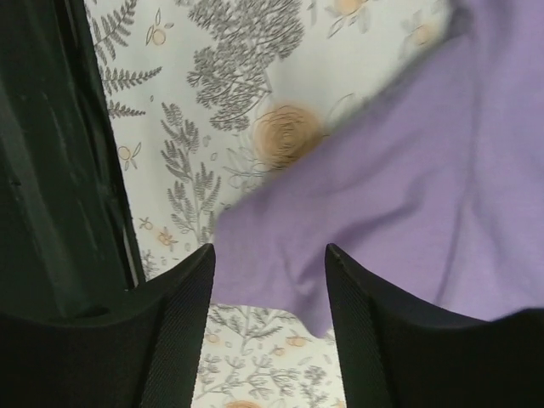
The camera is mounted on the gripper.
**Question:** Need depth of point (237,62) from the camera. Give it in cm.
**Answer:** 18.4 centimeters

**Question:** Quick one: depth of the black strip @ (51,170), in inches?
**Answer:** 8.7 inches

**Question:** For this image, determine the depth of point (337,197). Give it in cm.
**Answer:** 21.2 centimeters

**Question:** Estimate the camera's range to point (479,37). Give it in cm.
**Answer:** 16.9 centimeters

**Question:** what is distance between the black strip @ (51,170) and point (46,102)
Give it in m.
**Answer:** 0.045 meters

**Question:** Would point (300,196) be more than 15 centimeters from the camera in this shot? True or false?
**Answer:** True

